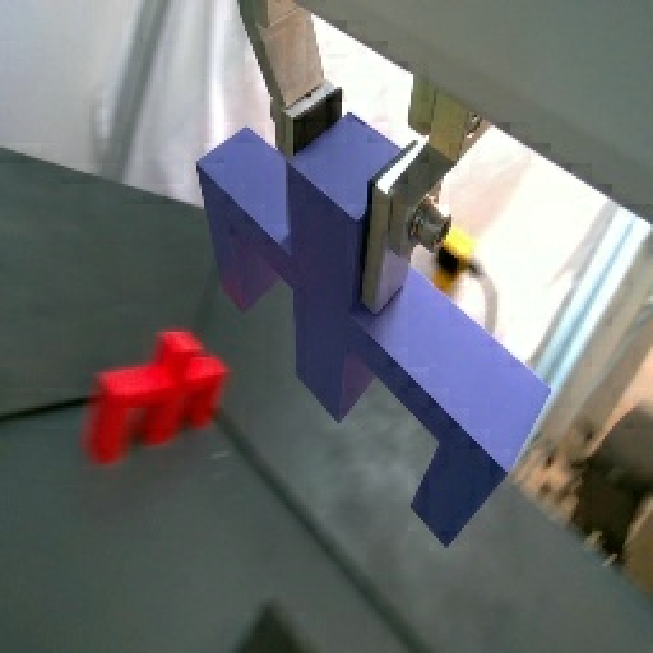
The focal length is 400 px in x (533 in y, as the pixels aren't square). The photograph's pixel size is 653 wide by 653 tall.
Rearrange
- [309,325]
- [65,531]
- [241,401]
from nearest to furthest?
[309,325] → [65,531] → [241,401]

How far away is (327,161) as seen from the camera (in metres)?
0.13

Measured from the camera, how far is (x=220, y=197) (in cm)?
17.6

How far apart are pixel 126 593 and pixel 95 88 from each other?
901mm

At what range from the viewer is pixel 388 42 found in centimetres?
7.6

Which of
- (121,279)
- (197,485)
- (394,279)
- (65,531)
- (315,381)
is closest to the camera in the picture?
(394,279)

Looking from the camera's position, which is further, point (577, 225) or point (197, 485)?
point (577, 225)

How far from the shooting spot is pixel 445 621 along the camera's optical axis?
451 mm

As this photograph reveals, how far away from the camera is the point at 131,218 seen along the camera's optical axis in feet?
1.75

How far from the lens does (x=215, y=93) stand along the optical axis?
0.77 meters

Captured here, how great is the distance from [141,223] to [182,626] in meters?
0.39

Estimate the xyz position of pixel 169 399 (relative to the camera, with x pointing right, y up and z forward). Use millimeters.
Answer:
(-169, -59, 451)

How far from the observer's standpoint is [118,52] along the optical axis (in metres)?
0.91

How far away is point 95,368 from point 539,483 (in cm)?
326.4

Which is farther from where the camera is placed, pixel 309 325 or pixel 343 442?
pixel 343 442

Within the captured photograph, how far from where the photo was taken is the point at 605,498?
234.8 cm

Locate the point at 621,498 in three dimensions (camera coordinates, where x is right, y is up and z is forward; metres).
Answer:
(1.761, -0.741, 2.304)

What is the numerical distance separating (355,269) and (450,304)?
0.132 ft

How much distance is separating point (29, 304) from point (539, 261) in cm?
62.4

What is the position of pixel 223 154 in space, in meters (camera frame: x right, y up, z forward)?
(-0.043, 0.060, 0.181)

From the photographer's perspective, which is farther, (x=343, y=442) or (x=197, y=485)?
(x=343, y=442)

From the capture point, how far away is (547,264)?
1.788 feet
